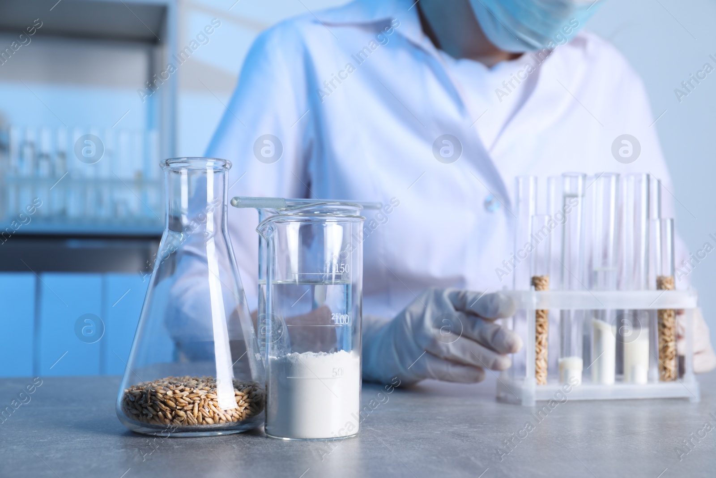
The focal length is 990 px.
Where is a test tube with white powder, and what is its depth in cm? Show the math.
Pixel: (571, 277)
Opposite edges: (570, 382), (574, 173)
Apparent size = √((574 - 570)² + (382 - 173)²) = 209 px
Actual size ≈ 14.2 cm
Depth = focal length · actual size / apparent size = 990 · 14.2 / 209 = 67.3 cm
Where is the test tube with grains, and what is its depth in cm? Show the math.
Pixel: (540, 284)
Opposite edges: (540, 383), (542, 214)
Apparent size = √((542 - 540)² + (383 - 214)²) = 169 px
Actual size ≈ 11.4 cm
Depth = focal length · actual size / apparent size = 990 · 11.4 / 169 = 66.8 cm
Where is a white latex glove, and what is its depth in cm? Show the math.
Pixel: (440, 339)
Opposite edges: (363, 353), (519, 336)
Apparent size = √((519 - 363)² + (353 - 336)²) = 157 px
Actual size ≈ 11.5 cm
Depth = focal length · actual size / apparent size = 990 · 11.5 / 157 = 72.5 cm
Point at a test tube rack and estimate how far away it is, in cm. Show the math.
Pixel: (589, 389)
Opposite edges: (501, 373), (693, 334)
Apparent size = √((693 - 501)² + (373 - 334)²) = 196 px
Actual size ≈ 13.0 cm
Depth = focal length · actual size / apparent size = 990 · 13.0 / 196 = 65.7 cm
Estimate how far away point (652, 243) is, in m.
0.683
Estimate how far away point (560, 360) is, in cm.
66.1
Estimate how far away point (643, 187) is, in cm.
69.0
